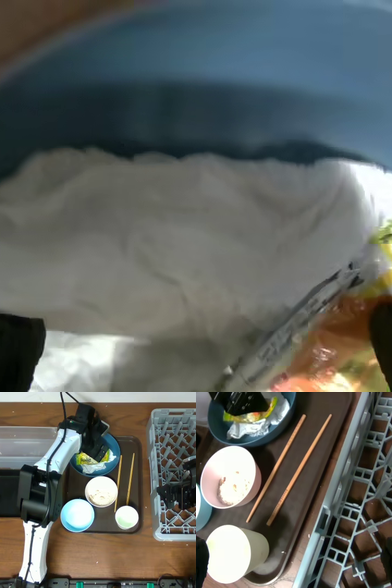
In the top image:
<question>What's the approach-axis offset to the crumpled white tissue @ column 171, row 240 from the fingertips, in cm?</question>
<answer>1.6 centimeters</answer>
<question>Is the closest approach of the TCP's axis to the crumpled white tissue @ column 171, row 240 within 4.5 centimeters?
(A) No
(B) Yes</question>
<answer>(B) Yes</answer>
